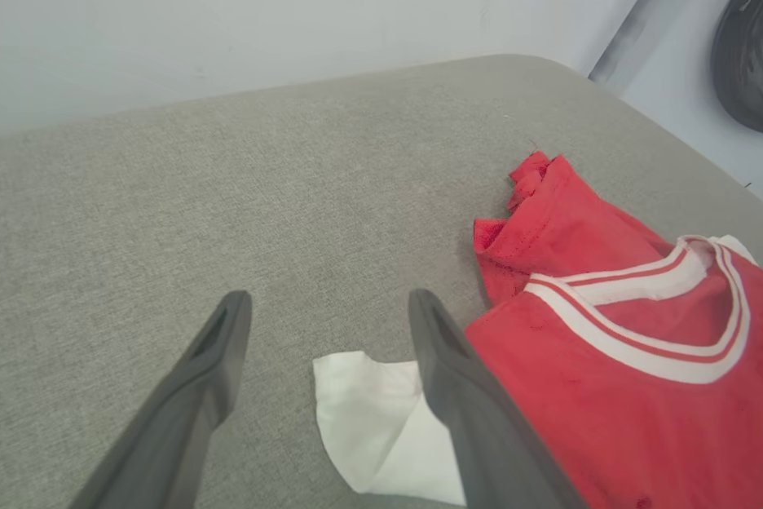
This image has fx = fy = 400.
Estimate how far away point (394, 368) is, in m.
0.192
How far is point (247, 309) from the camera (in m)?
0.098
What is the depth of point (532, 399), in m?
0.164
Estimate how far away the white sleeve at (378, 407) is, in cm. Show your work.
Actual size ≈ 6.0 cm
Endpoints: (365, 352), (399, 494)
Size in pixels = √((399 − 365)² + (494 − 352)²) = 146 px
Depth = focal length × actual size ÷ size in pixels = 400 × 6.0 ÷ 146 = 16.4 cm
